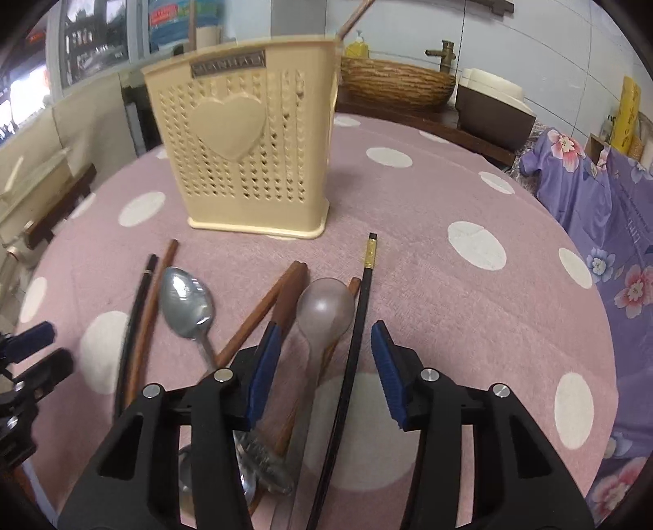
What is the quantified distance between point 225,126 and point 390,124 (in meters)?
0.439

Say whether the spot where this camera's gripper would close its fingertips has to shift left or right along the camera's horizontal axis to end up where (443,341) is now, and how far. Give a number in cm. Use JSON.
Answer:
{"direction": "right", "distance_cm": 7.7}

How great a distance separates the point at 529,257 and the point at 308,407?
262mm

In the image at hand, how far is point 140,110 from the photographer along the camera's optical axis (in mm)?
615

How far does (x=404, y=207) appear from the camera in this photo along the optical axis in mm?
248

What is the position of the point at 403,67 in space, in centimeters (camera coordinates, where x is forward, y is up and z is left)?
(48.8, 51.7, -20.5)

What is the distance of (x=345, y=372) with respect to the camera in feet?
0.439

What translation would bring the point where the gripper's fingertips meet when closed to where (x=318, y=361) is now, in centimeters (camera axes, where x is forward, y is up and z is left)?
(0.7, -2.0, 0.5)

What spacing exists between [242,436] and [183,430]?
0.039 metres

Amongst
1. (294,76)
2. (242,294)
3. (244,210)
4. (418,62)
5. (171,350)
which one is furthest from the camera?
(418,62)

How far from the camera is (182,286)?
0.493 ft

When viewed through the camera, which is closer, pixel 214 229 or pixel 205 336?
pixel 205 336

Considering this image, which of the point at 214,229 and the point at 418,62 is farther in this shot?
the point at 418,62

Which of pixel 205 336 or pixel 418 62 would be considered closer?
pixel 205 336

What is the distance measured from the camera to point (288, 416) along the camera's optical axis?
11.6cm

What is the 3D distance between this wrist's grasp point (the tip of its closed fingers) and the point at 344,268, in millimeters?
70

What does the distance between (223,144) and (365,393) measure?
18.3 cm

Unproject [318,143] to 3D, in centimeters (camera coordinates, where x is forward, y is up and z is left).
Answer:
(15.1, 7.8, 0.5)

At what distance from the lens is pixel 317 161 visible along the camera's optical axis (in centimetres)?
16.2

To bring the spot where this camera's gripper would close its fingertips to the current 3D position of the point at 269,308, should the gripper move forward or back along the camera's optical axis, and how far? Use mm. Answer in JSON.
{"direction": "forward", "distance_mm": 33}

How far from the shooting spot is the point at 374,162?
31.8cm

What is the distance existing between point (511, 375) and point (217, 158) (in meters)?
0.263

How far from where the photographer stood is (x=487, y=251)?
0.210m

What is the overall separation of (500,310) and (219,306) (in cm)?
21.4

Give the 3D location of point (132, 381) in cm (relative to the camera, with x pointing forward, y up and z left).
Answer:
(11.1, -7.6, 12.4)

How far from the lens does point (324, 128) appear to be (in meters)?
0.146

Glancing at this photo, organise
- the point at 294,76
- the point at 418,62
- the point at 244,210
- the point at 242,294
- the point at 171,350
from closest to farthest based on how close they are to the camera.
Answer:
1. the point at 294,76
2. the point at 171,350
3. the point at 242,294
4. the point at 244,210
5. the point at 418,62
